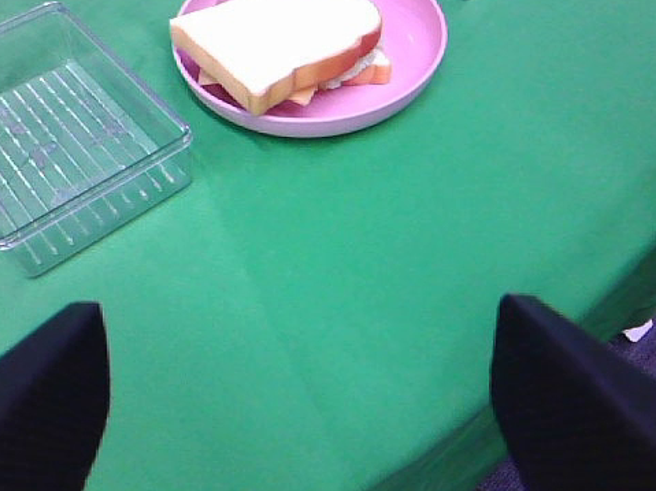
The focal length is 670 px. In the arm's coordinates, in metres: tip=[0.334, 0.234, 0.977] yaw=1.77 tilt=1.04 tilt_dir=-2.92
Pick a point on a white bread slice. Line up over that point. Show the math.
White bread slice: at (274, 41)
Going straight down, the gripper lands: below the image
Offset right in the image ≈ -0.019 m
Offset up in the image ≈ 0.323 m
Image right, in the arm's axes = (cos(yaw), sin(yaw)) = (cos(1.77), sin(1.77)) = (-0.198, 0.980)
Image up, in the arm's axes = (-sin(yaw), cos(yaw)) = (-0.980, -0.198)
Move = offset right × image right + offset up × image up = -0.019 × (-0.198, 0.980) + 0.323 × (-0.980, -0.198) = (-0.313, -0.083) m
Target = tip + move = (0.334, 0.234) + (-0.313, -0.083) = (0.021, 0.151) m
Distance to move = √((-0.313)² + (-0.083)²) = 0.324 m
Lined up already (within 0.02 m)? 0.324 ≥ 0.02, so no
